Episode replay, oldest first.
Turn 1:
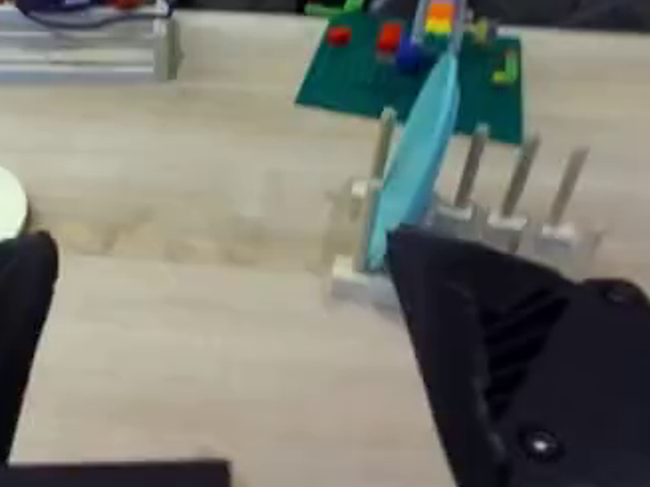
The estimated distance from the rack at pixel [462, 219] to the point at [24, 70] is 13 inches.
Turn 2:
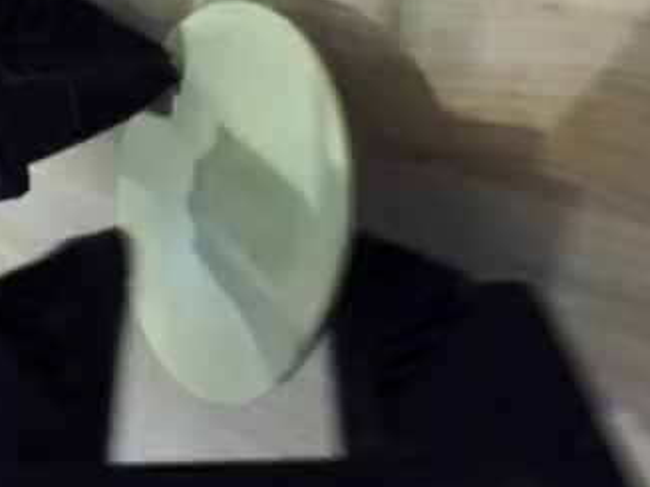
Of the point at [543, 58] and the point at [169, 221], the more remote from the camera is the point at [169, 221].
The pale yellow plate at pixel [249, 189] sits 8 inches from the camera.
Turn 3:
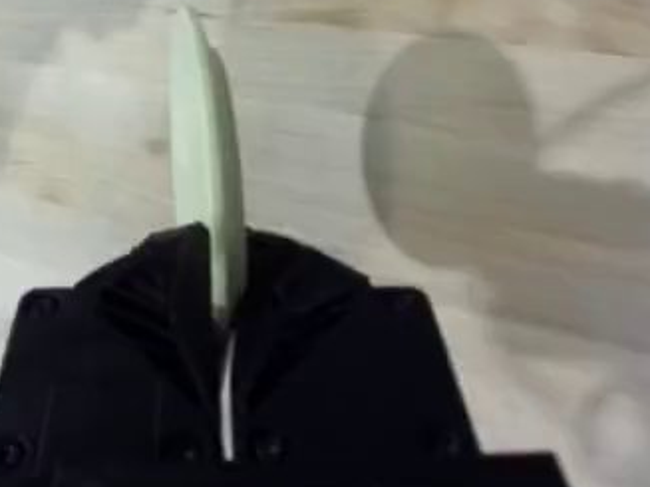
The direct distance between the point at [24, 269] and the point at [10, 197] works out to 2 inches.
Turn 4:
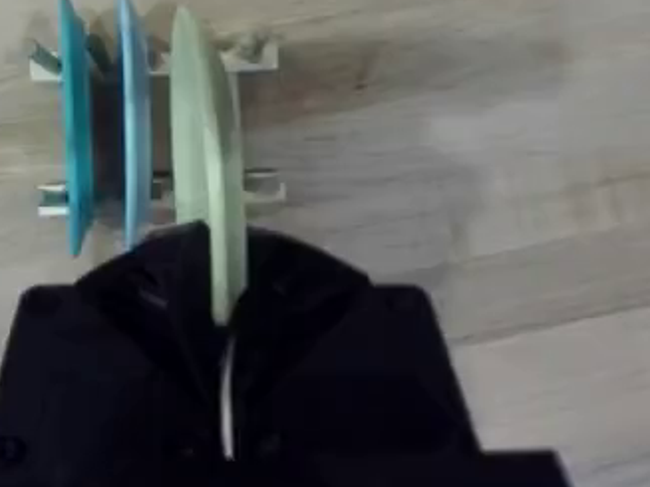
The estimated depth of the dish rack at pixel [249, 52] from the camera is 14 inches.
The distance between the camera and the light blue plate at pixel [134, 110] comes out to 10 inches.
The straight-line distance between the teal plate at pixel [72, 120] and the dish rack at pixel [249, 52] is 5 inches.
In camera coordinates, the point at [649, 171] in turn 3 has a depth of 14 inches.
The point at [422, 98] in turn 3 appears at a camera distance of 15 inches.
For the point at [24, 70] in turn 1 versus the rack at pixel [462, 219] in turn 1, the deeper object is the point at [24, 70] in turn 1.
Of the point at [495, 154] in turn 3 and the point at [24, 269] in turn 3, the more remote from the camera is the point at [24, 269] in turn 3.
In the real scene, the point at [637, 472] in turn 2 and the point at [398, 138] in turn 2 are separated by 4 inches, point to point.
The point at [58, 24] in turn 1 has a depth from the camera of 20 inches.
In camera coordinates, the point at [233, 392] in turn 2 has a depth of 8 inches.
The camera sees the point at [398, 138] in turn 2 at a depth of 8 inches.
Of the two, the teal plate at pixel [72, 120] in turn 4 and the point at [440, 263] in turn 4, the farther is the point at [440, 263] in turn 4.
